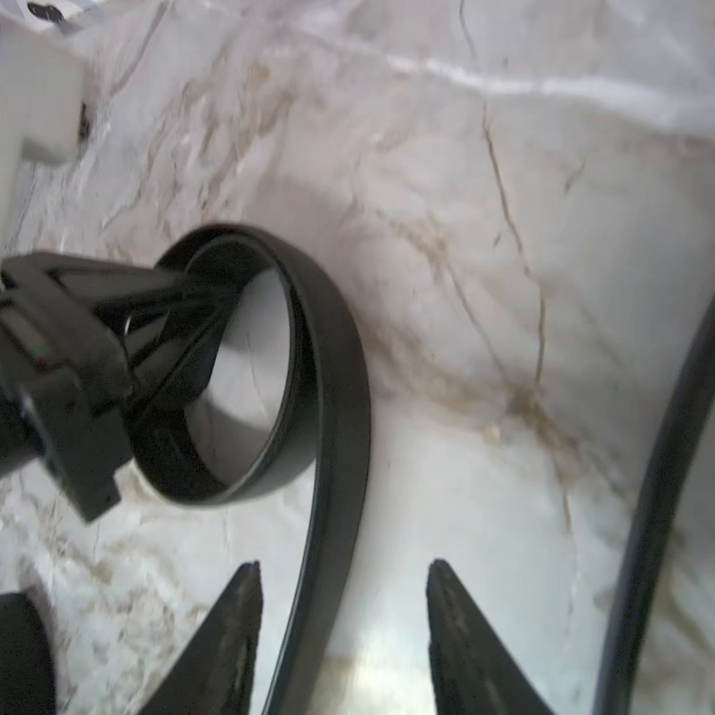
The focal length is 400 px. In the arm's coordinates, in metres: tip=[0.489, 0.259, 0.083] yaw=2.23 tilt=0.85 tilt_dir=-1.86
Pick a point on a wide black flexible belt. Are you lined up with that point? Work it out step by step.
Wide black flexible belt: at (322, 428)
Going straight down, the gripper lands at: (438, 534)
Error right in the image ~ -0.030 m
Error up in the image ~ 0.035 m
Image right, in the arm's axes = (cos(yaw), sin(yaw)) = (cos(2.23), sin(2.23)) = (-0.612, 0.790)
Image up, in the arm's axes = (-sin(yaw), cos(yaw)) = (-0.790, -0.612)
Move = error right * image right + error up * image up = -0.030 * (-0.612, 0.790) + 0.035 * (-0.790, -0.612) = (-0.009, -0.045) m
New position = tip + move = (0.489, 0.259) + (-0.009, -0.045) = (0.480, 0.214) m
Length of the move = sqrt((-0.009)**2 + (-0.045)**2) = 0.046 m
Lined up (within 0.02 m)? 0.046 >= 0.02, so no
